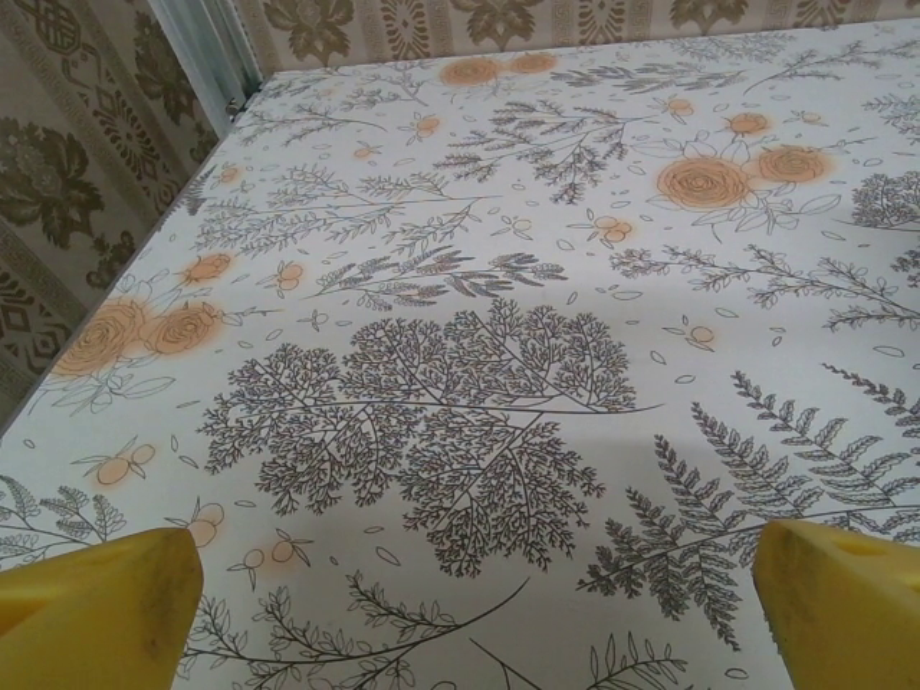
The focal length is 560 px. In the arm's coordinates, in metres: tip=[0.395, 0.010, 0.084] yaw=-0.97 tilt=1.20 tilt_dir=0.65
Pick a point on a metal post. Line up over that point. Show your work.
Metal post: pixel (214, 59)
Going straight down, the gripper lands at: (508, 657)
Offset right in the picture: about -0.196 m
Offset up in the picture: about 0.401 m
Picture right, in the arm's axes = (cos(yaw), sin(yaw)) = (cos(-0.97), sin(-0.97)) = (0.565, -0.825)
Picture up, in the arm's axes = (-sin(yaw), cos(yaw)) = (0.825, 0.565)
Move = offset right * picture right + offset up * picture up = -0.196 * (0.565, -0.825) + 0.401 * (0.825, 0.565) = (0.220, 0.388) m
New position = tip + move = (0.395, 0.010) + (0.220, 0.388) = (0.615, 0.398) m
Distance to move = sqrt(0.220^2 + 0.388^2) = 0.446 m
Lined up already (within 0.02 m)? 0.446 >= 0.02, so no
